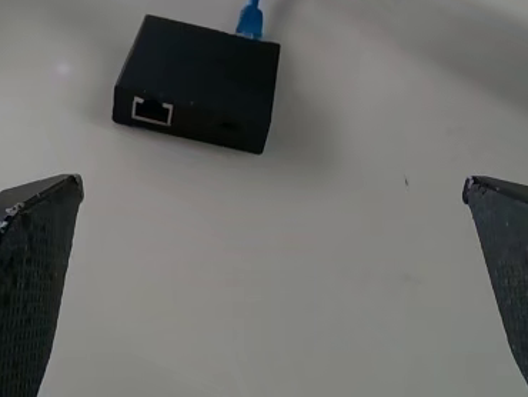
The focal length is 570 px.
the small black box located at column 191, row 82 range from camera: 0.211 meters.
the small black box located at column 191, row 82 physical width: 0.056 meters.
